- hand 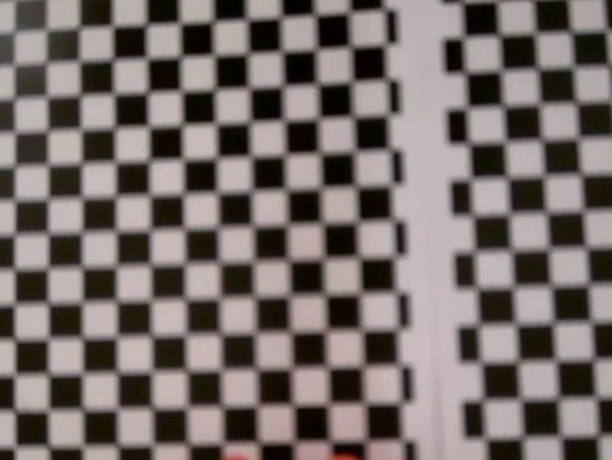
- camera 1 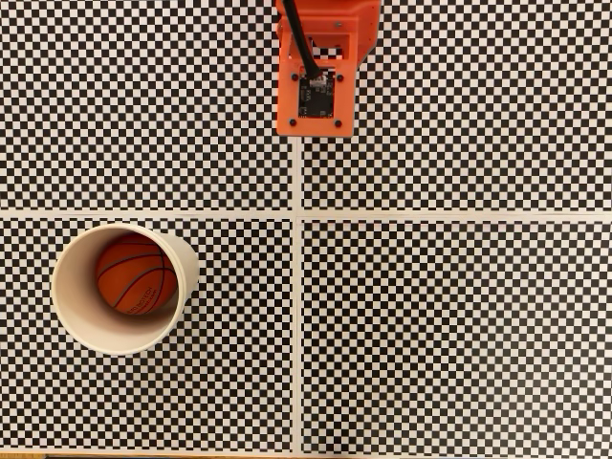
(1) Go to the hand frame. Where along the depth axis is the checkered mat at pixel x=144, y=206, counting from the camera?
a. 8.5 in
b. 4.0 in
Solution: b
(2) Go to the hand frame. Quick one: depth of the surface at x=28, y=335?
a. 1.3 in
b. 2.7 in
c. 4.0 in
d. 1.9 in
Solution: c
